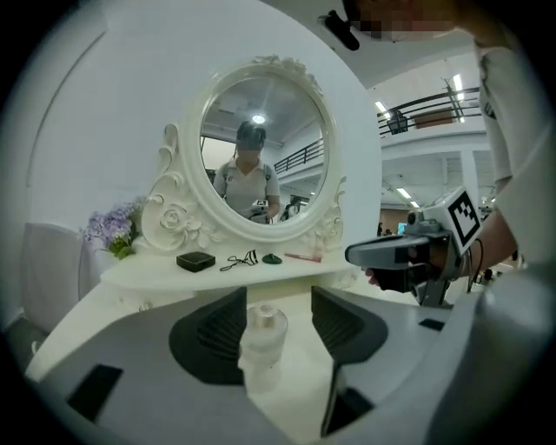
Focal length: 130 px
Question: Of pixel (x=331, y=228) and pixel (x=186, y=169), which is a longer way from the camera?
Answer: pixel (x=331, y=228)

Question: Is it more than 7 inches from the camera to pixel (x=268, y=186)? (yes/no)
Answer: yes

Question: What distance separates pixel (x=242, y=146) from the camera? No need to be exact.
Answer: 14 inches

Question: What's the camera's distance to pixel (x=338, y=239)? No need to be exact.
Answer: 20 inches

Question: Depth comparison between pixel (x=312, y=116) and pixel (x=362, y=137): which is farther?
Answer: pixel (x=362, y=137)

